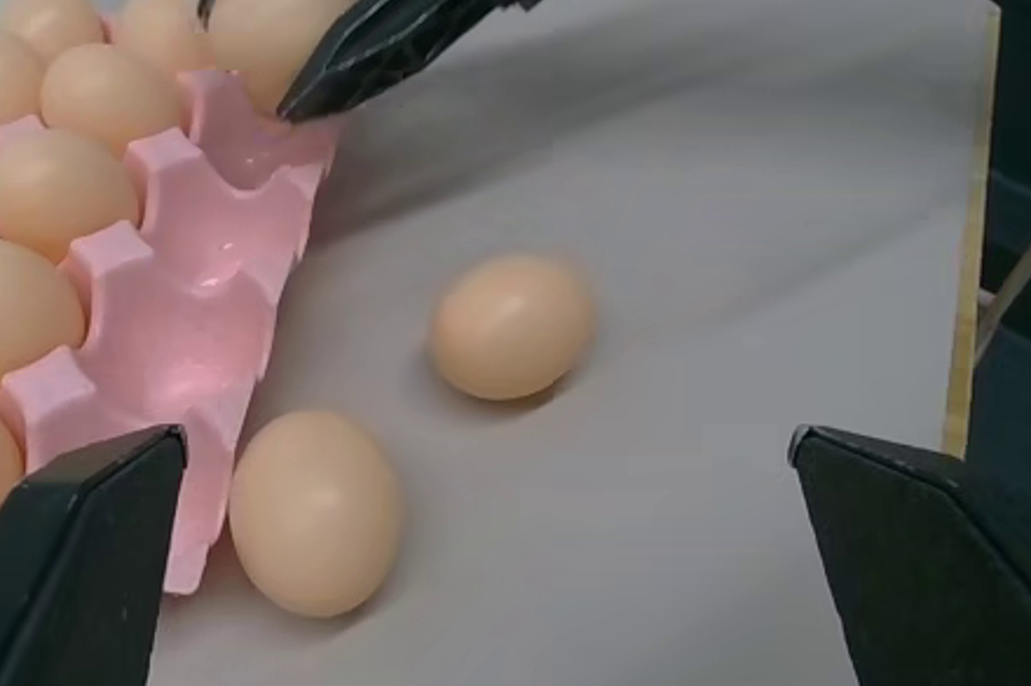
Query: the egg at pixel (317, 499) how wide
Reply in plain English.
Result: The span of the egg at pixel (317, 499) from edge to edge is 3.6 cm.
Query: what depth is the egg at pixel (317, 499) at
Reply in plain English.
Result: The distance between the lens and the egg at pixel (317, 499) is 19.1 cm.
